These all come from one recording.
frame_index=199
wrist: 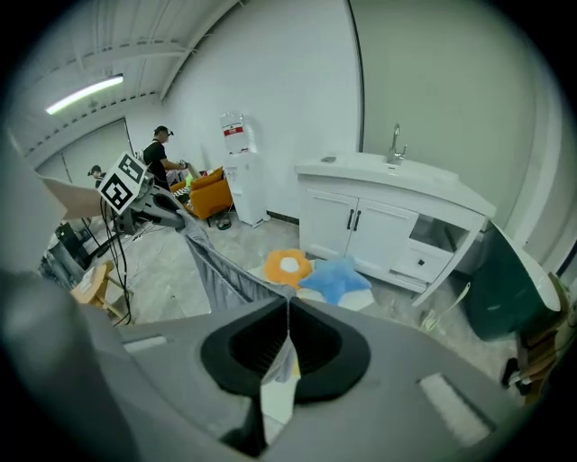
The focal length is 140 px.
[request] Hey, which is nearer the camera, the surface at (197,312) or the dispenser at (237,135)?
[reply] the surface at (197,312)
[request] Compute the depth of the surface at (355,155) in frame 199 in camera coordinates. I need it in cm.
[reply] 84.4 centimeters
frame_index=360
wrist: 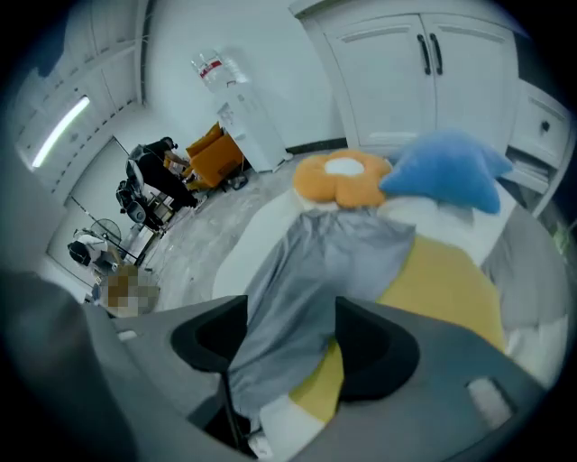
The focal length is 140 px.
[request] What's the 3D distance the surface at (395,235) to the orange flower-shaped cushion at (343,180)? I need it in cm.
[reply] 17.5 centimeters
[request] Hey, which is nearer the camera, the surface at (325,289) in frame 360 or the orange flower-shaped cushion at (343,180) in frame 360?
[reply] the surface at (325,289) in frame 360
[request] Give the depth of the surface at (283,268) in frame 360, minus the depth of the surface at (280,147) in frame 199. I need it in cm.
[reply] -93.2 centimeters
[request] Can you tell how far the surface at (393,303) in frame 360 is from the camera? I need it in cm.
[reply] 13.6 centimeters
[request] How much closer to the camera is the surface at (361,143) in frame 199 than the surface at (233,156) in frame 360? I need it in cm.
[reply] 54.2 centimeters
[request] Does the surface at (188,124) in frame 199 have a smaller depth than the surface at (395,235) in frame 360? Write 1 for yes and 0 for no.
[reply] 0
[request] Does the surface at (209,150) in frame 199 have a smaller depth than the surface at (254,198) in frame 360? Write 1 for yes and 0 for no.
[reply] 0
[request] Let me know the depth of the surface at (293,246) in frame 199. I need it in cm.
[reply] 134.3 centimeters
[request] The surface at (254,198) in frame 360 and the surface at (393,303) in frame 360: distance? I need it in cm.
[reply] 109.5 centimeters
